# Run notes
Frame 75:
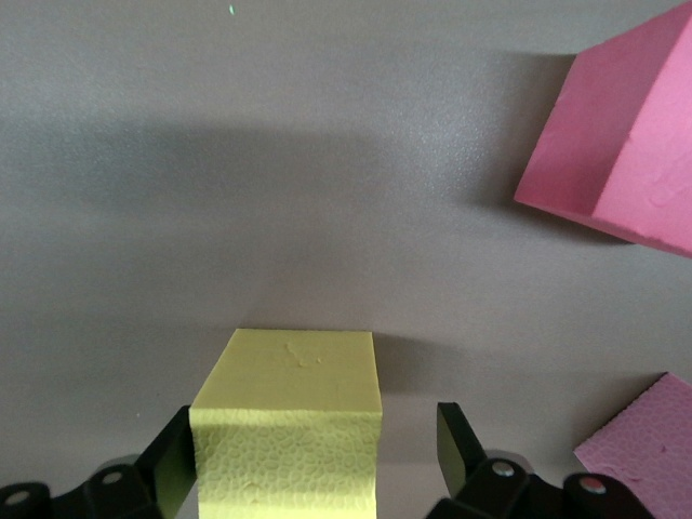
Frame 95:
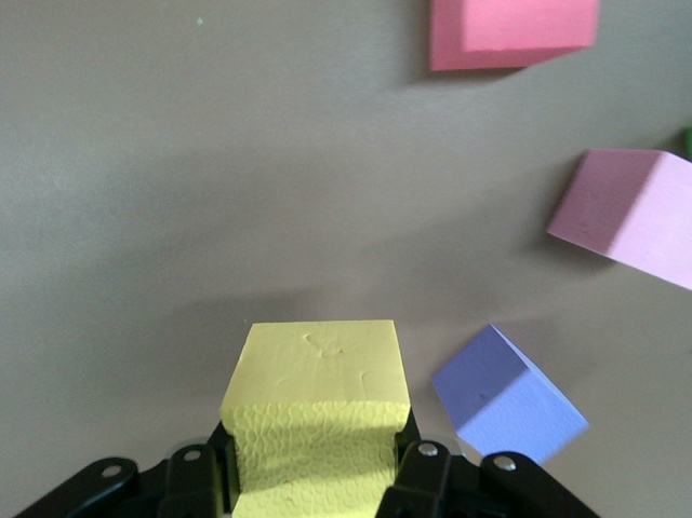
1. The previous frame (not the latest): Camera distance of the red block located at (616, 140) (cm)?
I'd say 12 cm.
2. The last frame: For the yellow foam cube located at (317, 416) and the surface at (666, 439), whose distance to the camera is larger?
I'd go with the surface at (666, 439).
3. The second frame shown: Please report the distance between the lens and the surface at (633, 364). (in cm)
The surface at (633, 364) sits about 32 cm away.
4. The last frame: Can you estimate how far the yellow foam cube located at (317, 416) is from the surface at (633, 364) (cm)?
I'd say 30 cm.
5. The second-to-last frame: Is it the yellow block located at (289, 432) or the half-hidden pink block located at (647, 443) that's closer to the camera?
Should be the yellow block.
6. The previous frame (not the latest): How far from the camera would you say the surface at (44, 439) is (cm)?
Maybe 20 cm.
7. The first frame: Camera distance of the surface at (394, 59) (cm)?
Its depth is about 16 cm.
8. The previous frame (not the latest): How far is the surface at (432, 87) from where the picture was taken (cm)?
16 cm.
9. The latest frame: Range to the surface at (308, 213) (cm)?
It's roughly 26 cm from the lens.
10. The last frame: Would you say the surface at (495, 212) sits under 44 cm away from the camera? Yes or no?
Yes.
